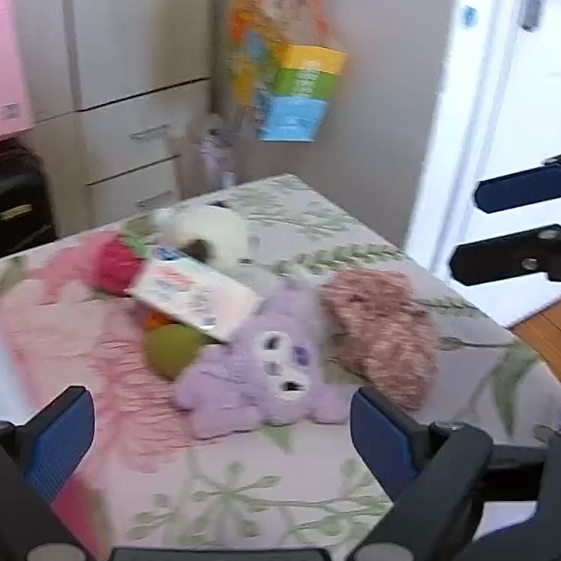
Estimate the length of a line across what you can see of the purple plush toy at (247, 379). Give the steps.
Physical size ≈ 10.1 cm
Endpoints: (179, 407), (318, 351)
Size in pixels = √((318 - 179)² + (407 - 351)²) = 150 px
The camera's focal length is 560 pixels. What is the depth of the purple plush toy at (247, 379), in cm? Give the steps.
Depth = focal length × physical size / size in pixels = 560 × 10.1 / 150 = 37.7 cm
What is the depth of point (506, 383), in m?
0.395
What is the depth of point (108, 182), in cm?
127.5
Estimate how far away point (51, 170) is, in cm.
116.3
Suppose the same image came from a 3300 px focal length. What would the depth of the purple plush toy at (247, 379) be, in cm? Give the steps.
Depth = focal length × physical size / size in pixels = 3300 × 10.1 / 150 = 222.2 cm
